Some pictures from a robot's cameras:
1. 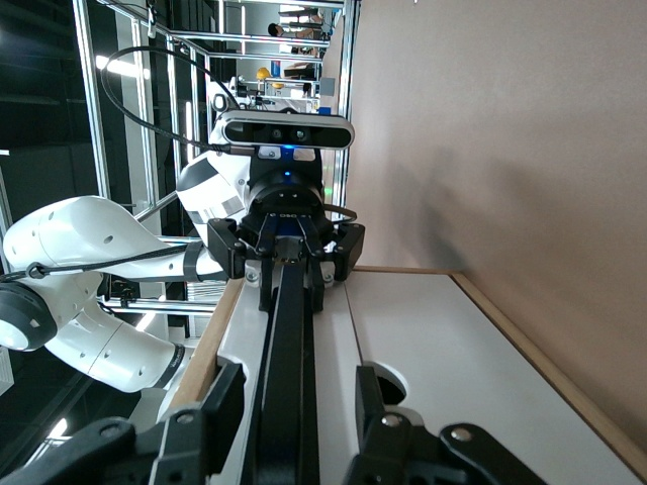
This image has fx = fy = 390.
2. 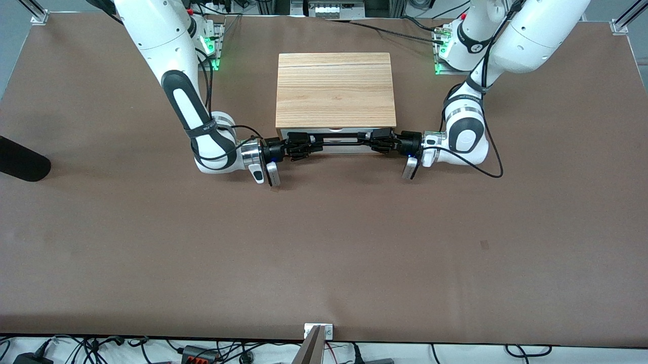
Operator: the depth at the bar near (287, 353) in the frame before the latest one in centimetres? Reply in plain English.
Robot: It's 18.7 cm away.
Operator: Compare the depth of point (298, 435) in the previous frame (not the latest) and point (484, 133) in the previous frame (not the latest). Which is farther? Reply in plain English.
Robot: Probably point (484, 133) in the previous frame (not the latest).
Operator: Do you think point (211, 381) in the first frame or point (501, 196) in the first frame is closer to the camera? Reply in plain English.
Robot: Point (211, 381) in the first frame.
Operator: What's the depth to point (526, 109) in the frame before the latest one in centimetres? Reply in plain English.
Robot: I'd estimate 27.2 cm.
